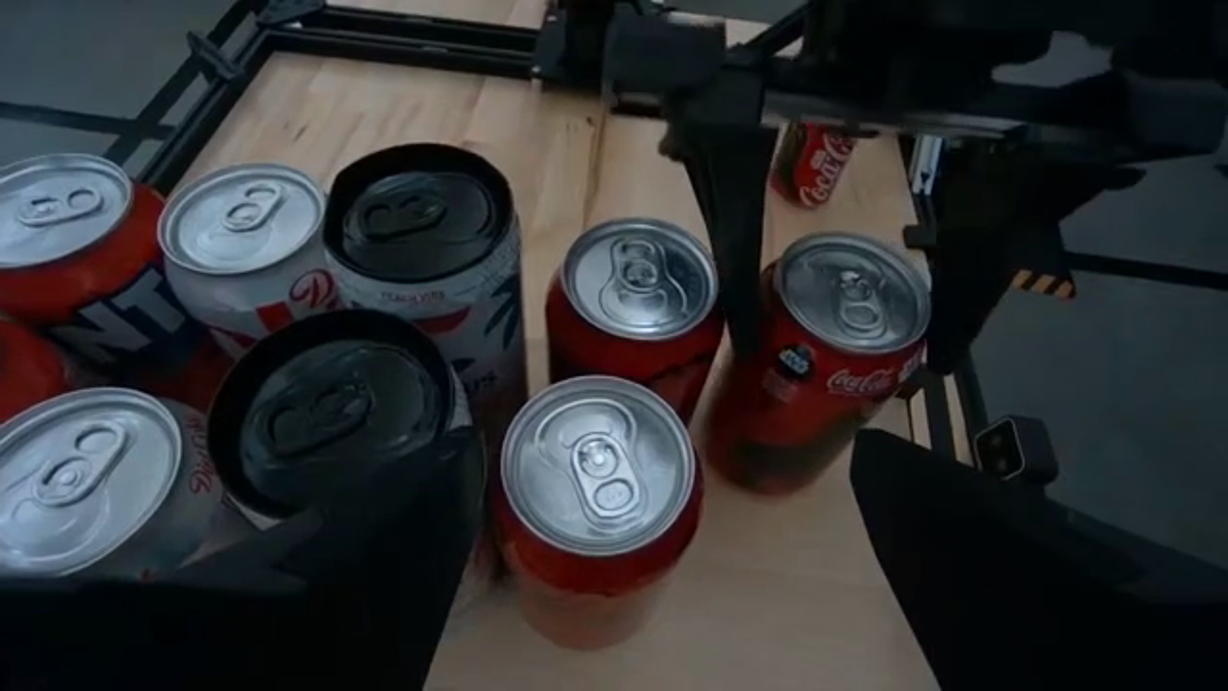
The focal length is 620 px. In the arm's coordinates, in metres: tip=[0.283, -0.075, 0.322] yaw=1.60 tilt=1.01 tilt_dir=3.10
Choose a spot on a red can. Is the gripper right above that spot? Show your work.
Red can: pixel (808, 386)
Spot straight below the gripper: (631, 582)
Error right in the picture ≈ 0.065 m
Error up in the picture ≈ 0.071 m
Picture right, in the arm's axes = (cos(yaw), sin(yaw)) = (cos(1.60), sin(1.60)) = (-0.029, 1.000)
Picture up, in the arm's axes = (-sin(yaw), cos(yaw)) = (-1.000, -0.029)
Move = error right × picture right + error up × picture up = 0.065 × (-0.029, 1.000) + 0.071 × (-1.000, -0.029) = (-0.073, 0.063) m
Goal = tip + move = (0.283, -0.075) + (-0.073, 0.063) = (0.210, -0.012) m
Distance to move = √((-0.073)² + 0.063²) = 0.096 m
Lined up (within 0.02 m)? 0.096 ≥ 0.02, so no
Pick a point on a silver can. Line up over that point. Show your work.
Silver can: pixel (112, 496)
Spot straight below the gripper: (631, 582)
Error right in the picture ≈ -0.132 m
Error up in the picture ≈ 0.014 m
Picture right, in the arm's axes = (cos(yaw), sin(yaw)) = (cos(1.60), sin(1.60)) = (-0.029, 1.000)
Picture up, in the arm's axes = (-sin(yaw), cos(yaw)) = (-1.000, -0.029)
Move = error right × picture right + error up × picture up = -0.132 × (-0.029, 1.000) + 0.014 × (-1.000, -0.029) = (-0.010, -0.132) m
Goal = tip + move = (0.283, -0.075) + (-0.010, -0.132) = (0.273, -0.207) m
Distance to move = √((-0.010)² + (-0.132)²) = 0.132 m
Lined up to begin with (within 0.02 m)? 0.132 ≥ 0.02, so no
